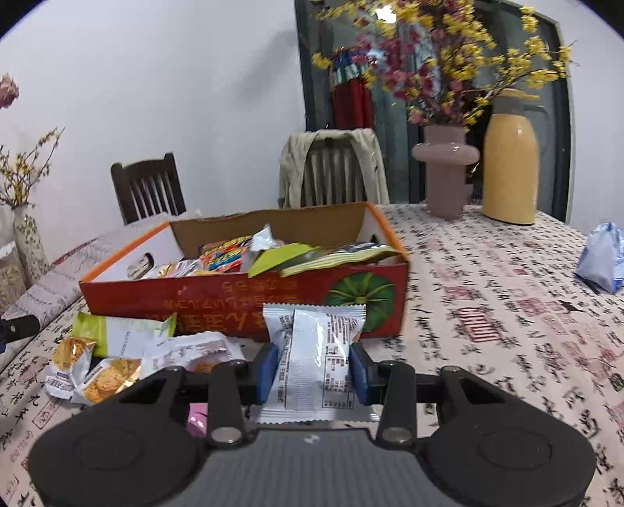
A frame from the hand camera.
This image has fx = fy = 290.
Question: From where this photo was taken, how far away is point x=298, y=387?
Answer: About 0.4 ft.

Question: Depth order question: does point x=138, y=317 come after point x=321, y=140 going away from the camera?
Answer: No

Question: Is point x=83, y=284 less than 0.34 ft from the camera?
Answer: No

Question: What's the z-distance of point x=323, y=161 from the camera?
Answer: Around 4.6 ft.

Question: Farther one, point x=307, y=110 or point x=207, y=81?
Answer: Point x=307, y=110 is the more distant one.

